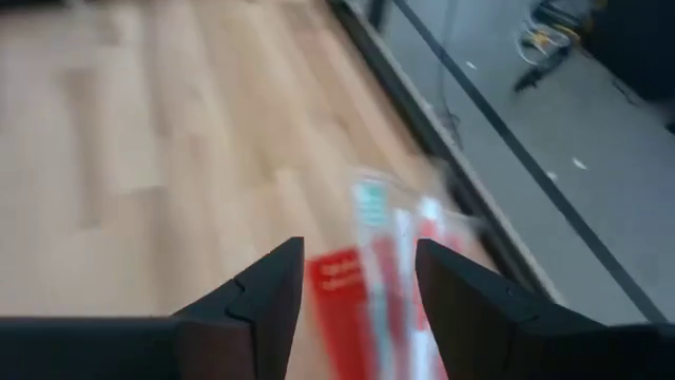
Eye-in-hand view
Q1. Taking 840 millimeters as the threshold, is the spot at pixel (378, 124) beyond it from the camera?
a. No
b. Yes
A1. a

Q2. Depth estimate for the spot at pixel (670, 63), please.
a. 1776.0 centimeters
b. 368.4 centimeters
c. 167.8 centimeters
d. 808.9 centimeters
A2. c

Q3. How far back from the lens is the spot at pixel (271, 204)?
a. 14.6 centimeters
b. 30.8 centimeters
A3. b

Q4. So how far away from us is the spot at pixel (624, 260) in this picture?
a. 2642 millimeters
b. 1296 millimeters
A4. b

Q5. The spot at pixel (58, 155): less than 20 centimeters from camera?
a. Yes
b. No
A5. b

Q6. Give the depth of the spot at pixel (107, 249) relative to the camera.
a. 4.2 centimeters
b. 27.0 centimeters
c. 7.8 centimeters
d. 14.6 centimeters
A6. b

